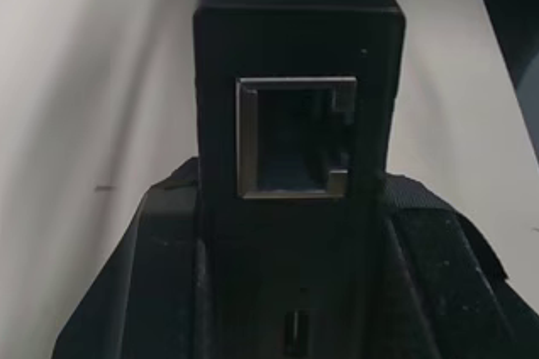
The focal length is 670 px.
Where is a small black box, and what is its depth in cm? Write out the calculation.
Pixel: (299, 19)
Edges: (200, 151), (385, 151)
Apparent span = 385 - 200 = 185 px
Real span ≈ 2.0 cm
Depth = focal length * real span / apparent span = 670 * 2.0 / 185 = 7.2 cm
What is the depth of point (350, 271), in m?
0.077
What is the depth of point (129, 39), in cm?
26.9
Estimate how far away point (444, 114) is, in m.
0.282
